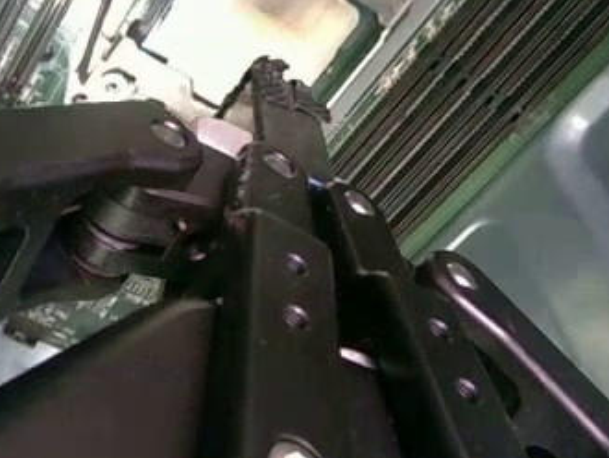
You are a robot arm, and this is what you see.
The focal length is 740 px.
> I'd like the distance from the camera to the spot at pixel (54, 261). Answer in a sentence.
I'd say 10.2 cm.
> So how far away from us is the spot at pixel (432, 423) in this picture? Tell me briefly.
Around 8.2 cm.
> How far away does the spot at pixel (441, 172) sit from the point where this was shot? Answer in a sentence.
The spot at pixel (441, 172) sits about 22.7 cm away.
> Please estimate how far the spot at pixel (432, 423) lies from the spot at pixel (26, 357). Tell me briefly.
Straight line: 23.4 cm.
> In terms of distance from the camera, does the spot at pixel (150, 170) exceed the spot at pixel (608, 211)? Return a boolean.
false
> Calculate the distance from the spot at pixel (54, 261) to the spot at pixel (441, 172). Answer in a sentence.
It comes to 14.8 cm.
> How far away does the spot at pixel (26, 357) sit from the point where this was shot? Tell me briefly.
Close to 28.1 cm.
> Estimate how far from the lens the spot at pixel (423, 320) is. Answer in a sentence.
That's 9.8 cm.
